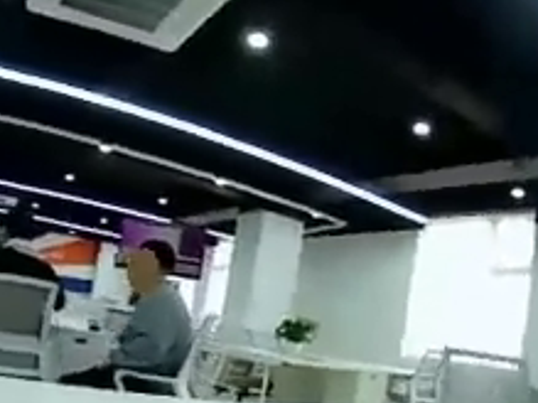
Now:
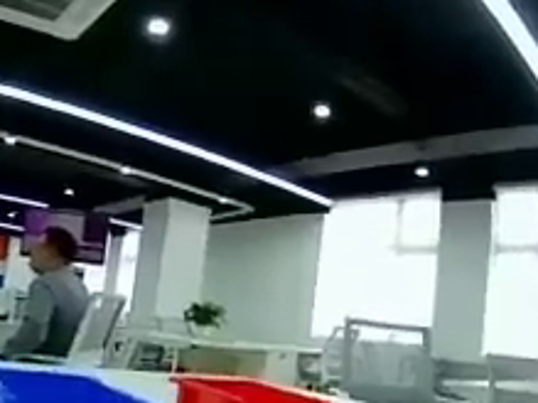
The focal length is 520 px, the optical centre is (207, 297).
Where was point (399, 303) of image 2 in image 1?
[491, 326]
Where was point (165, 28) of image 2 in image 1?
[265, 41]
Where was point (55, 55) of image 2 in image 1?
[152, 66]
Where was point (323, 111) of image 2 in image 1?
[421, 129]
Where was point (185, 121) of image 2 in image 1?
[282, 134]
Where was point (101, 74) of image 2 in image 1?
[198, 86]
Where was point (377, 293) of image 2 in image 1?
[469, 315]
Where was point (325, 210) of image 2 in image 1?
[419, 227]
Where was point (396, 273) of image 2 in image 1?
[489, 295]
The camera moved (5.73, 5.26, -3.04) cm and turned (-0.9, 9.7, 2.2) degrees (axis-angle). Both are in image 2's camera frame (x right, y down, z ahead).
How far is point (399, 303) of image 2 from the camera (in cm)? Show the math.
In image 1: (491, 326)
Lens distortion: too large to triangulate
Depth ≈ 510.5 cm
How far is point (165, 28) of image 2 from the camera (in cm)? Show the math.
In image 1: (265, 41)
Lens distortion: too large to triangulate
Depth ≈ 308.5 cm
